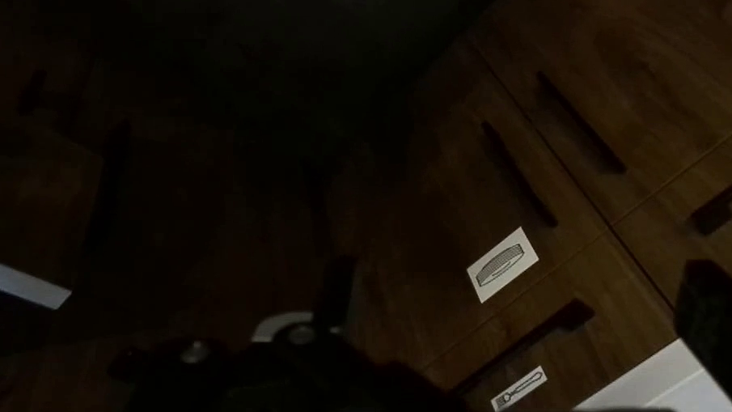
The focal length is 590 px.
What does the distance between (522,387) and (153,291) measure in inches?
16.49

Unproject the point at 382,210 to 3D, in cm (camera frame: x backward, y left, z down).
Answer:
(-102.3, -3.0, 0.9)

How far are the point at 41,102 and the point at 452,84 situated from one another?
25.16 inches

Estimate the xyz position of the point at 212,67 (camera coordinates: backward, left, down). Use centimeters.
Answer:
(-120.3, 30.2, -27.3)

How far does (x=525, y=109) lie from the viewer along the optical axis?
878mm

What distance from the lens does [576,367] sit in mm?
609

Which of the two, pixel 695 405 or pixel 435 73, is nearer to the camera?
pixel 695 405

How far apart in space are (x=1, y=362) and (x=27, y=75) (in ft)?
1.383

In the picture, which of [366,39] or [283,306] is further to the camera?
[366,39]

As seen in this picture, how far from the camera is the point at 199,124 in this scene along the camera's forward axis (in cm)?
103.4

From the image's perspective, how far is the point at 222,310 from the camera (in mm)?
726

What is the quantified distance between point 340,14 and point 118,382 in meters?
0.849

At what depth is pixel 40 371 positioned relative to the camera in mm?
500

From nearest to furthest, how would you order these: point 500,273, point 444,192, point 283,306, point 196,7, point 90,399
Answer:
point 90,399, point 500,273, point 283,306, point 444,192, point 196,7

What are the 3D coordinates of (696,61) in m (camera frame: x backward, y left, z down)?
(-0.690, -0.395, -0.173)

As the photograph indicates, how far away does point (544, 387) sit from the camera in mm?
625

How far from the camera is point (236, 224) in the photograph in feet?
2.924

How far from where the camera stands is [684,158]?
0.636m

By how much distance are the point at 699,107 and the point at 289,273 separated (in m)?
0.591

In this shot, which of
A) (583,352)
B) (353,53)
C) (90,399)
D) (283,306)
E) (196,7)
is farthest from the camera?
(353,53)

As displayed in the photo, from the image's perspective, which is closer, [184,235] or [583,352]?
[583,352]

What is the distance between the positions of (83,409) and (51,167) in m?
0.204

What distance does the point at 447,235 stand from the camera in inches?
34.08
